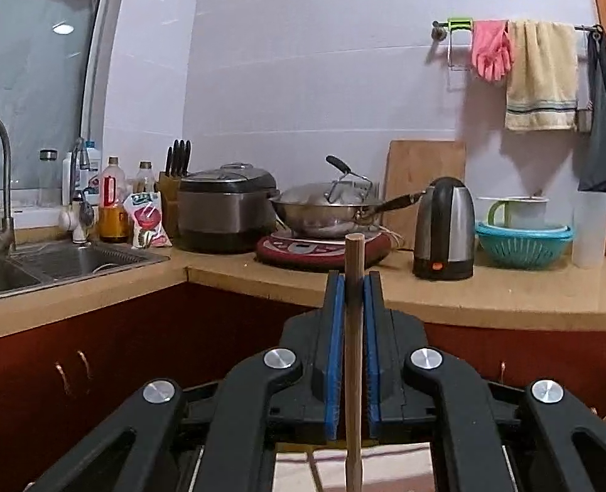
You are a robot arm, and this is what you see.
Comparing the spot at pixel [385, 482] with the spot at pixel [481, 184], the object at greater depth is the spot at pixel [481, 184].
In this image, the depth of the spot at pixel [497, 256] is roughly 93.8 centimetres.
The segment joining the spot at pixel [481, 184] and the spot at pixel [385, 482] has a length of 105.4 centimetres.
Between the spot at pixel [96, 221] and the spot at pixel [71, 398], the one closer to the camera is the spot at pixel [71, 398].
